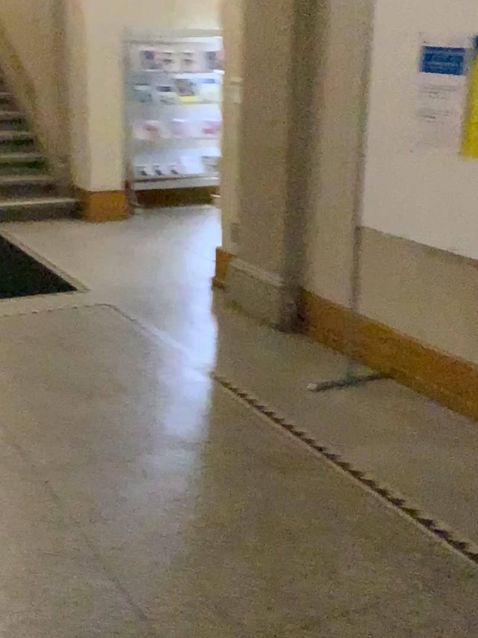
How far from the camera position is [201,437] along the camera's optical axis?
3734mm

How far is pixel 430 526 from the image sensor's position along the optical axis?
3.09 meters

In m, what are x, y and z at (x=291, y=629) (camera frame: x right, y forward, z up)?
(0.14, 2.53, -0.83)

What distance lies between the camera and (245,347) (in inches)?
188

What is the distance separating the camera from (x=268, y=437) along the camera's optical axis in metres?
3.75

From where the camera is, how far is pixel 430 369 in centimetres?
414

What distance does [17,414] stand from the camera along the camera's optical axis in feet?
12.8

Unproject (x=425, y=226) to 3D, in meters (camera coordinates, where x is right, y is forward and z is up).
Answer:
(0.71, 3.67, 0.36)

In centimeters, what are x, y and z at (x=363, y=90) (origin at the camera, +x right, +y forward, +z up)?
(54, 415, 98)

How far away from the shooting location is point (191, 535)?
9.83 ft

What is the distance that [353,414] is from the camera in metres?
4.00

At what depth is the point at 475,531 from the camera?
3073 millimetres
